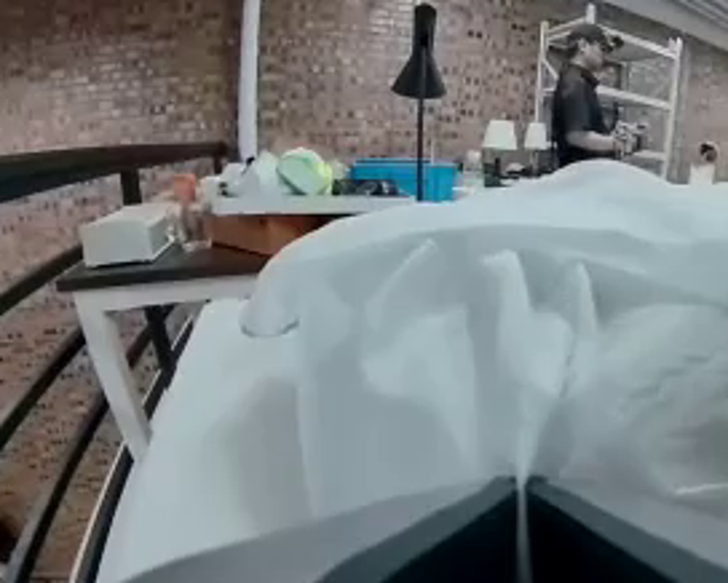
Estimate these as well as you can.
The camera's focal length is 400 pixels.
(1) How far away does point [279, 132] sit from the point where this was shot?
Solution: 277.6 centimeters, roughly.
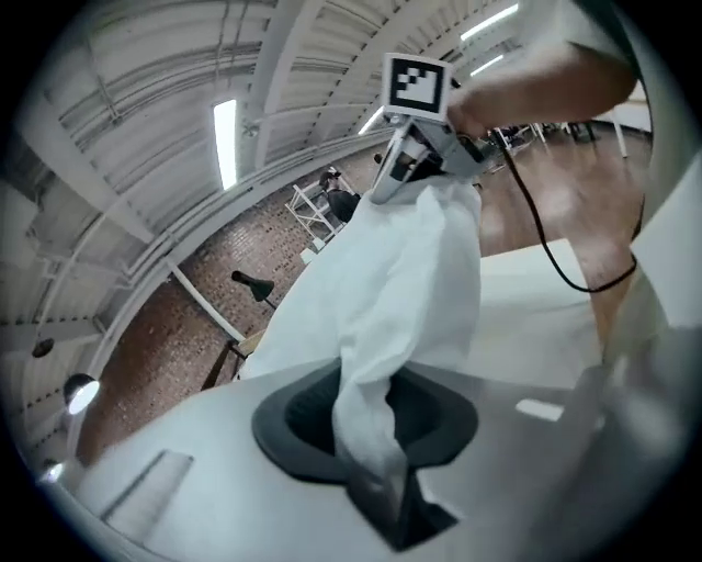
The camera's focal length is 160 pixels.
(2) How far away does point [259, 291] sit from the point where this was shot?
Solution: 73.1 centimeters, roughly.
